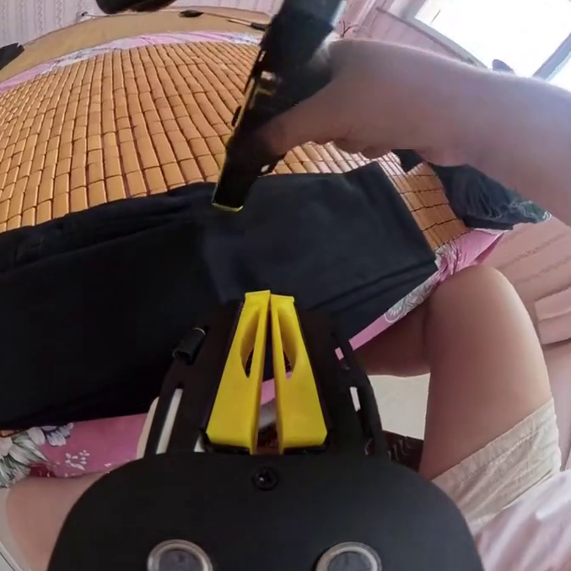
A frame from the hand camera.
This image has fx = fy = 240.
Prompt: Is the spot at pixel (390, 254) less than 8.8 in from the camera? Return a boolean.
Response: False

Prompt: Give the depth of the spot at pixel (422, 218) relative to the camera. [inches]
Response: ~17.2 in

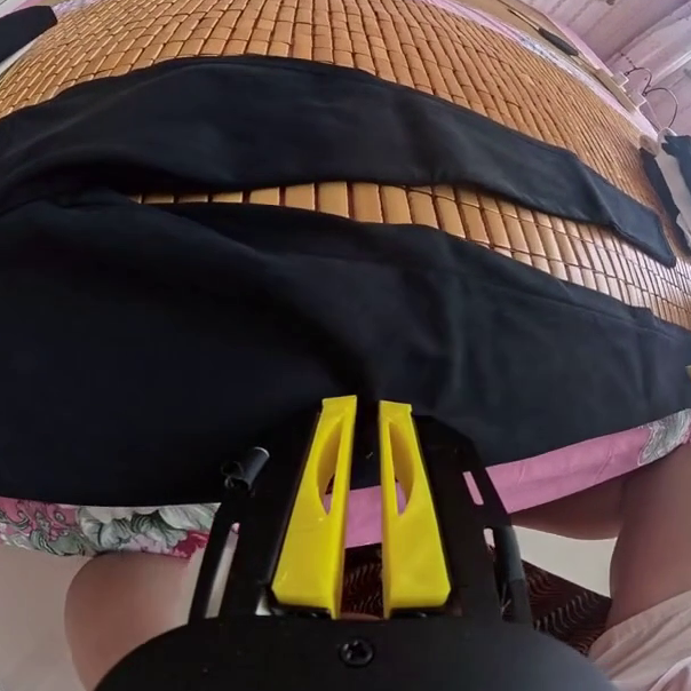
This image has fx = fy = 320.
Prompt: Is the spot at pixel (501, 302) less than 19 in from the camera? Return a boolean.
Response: True

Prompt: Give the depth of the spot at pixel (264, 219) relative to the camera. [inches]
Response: ~8.2 in

